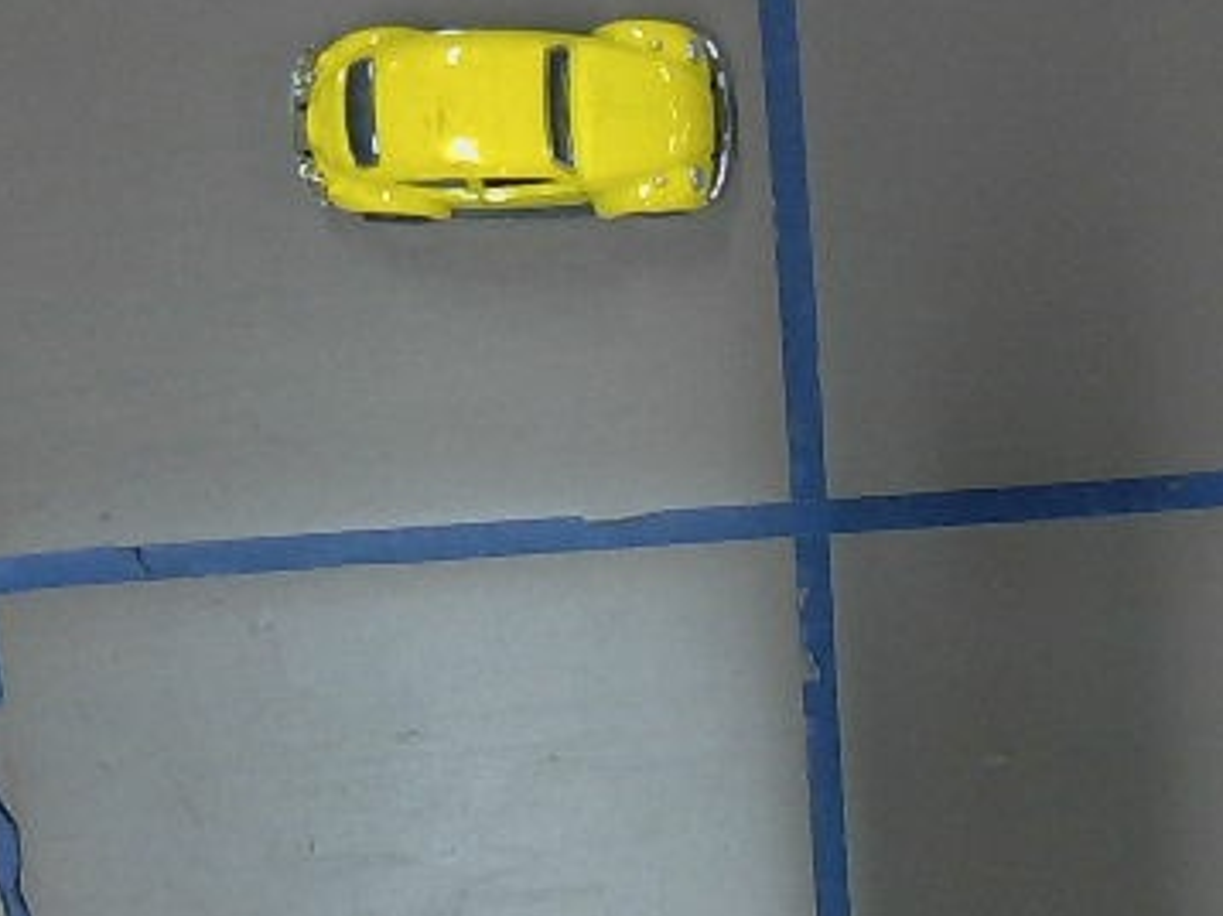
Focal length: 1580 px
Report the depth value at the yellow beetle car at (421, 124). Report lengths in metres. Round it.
About 0.40 metres.
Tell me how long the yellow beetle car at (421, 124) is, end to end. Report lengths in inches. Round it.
About 4 inches.
